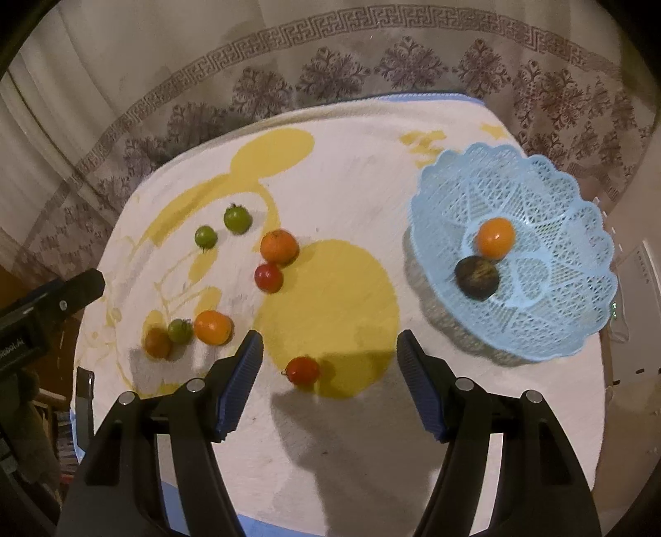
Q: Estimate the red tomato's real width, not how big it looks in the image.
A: The breadth of the red tomato is about 1.1 inches.
